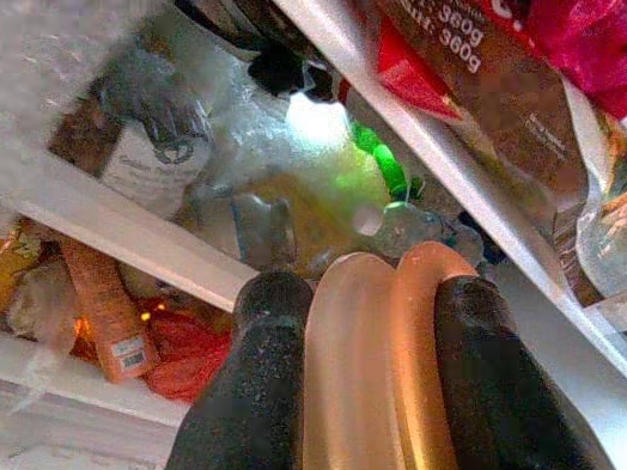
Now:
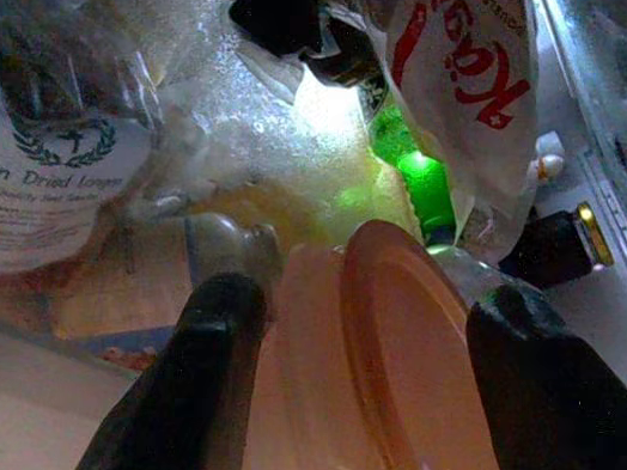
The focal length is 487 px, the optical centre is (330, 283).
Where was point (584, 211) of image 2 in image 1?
hidden
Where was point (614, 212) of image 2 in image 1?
hidden
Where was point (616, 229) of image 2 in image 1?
hidden
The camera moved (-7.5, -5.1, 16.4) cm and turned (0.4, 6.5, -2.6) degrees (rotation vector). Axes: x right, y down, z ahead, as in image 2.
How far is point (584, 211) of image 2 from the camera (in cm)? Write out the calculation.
Match in image 1: hidden, so can't triangulate
Estimated depth ≈ 56.2 cm
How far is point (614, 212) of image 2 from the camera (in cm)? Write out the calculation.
Match in image 1: hidden, so can't triangulate
Estimated depth ≈ 61.0 cm
